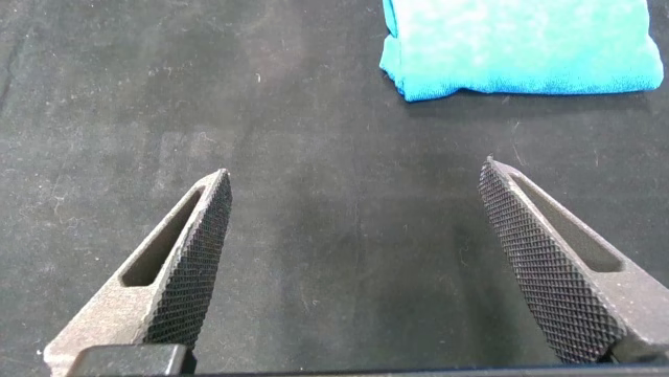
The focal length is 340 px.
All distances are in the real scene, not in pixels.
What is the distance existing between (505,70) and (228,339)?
0.23m

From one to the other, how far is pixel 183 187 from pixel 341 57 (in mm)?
142

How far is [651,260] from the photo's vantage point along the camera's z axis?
7.46 inches

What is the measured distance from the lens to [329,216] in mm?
203

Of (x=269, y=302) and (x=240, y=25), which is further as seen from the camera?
(x=240, y=25)

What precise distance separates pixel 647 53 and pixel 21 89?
421 mm

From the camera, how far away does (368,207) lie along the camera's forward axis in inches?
8.04

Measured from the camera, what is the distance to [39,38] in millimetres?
256

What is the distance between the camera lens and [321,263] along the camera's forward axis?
7.64 inches

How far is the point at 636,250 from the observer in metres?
0.19

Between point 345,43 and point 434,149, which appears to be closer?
point 434,149

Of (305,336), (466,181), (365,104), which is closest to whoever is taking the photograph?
(305,336)

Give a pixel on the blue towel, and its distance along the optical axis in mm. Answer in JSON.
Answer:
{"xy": [524, 47], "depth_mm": 204}

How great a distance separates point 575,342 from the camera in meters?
0.08

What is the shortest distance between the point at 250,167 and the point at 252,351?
10.7 cm

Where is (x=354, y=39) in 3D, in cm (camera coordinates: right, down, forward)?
(2.0, -11.0, 25.0)

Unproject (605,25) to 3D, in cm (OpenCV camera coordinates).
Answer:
(17.2, -10.0, 20.7)

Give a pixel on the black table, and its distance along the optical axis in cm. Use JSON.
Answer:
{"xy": [313, 157], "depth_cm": 21.7}

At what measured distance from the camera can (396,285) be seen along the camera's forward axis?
18.9cm
